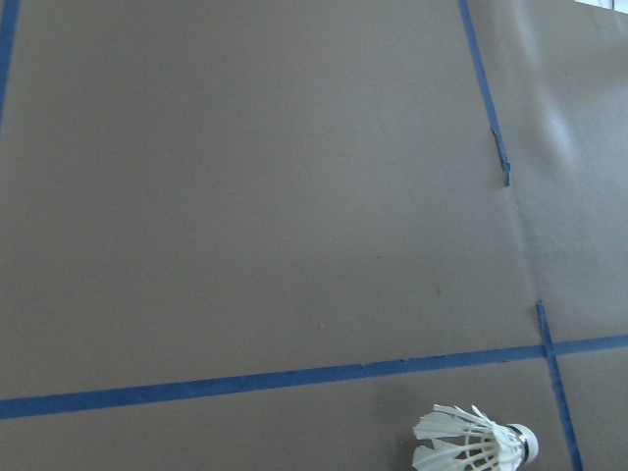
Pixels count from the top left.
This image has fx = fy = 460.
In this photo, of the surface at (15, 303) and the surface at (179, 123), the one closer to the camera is the surface at (15, 303).
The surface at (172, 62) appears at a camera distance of 35.2cm.
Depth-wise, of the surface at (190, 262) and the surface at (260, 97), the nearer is the surface at (190, 262).
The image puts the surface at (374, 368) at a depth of 32.3cm.
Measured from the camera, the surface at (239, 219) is 32.7cm away.
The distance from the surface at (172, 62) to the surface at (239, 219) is 13.5cm.
